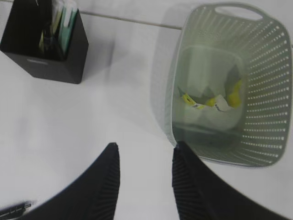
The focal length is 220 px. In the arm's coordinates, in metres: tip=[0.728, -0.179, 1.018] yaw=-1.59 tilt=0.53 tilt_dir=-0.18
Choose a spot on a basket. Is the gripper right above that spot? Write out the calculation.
Basket: at (275, 68)
Spot straight below the gripper: (128, 132)
Gap right in the picture: about 0.207 m
Gap up in the picture: about 0.091 m
Picture right, in the arm's axes = (cos(yaw), sin(yaw)) = (cos(-1.59), sin(-1.59)) = (-0.019, -1.000)
Picture up, in the arm's axes = (-sin(yaw), cos(yaw)) = (1.000, -0.019)
Move = gap right * picture right + gap up * picture up = 0.207 * (-0.019, -1.000) + 0.091 * (1.000, -0.019) = (0.087, -0.209) m
New position = tip + move = (0.728, -0.179) + (0.087, -0.209) = (0.815, -0.388) m
Length of the move = sqrt(0.087^2 + (-0.209)^2) = 0.226 m
Lined up (within 0.02 m)? 0.226 >= 0.02, so no
